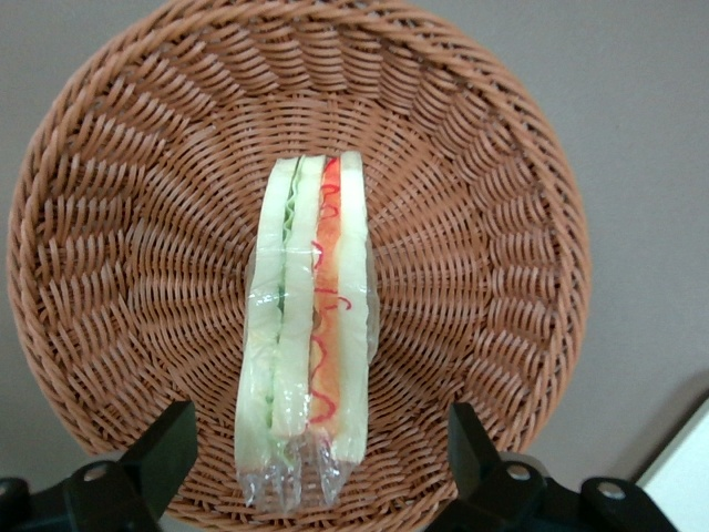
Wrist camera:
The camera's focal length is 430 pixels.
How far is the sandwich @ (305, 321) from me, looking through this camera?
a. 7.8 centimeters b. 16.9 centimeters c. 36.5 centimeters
b.
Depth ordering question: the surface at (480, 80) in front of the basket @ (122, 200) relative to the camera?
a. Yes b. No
a.
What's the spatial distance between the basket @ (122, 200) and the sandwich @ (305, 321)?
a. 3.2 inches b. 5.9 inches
b.
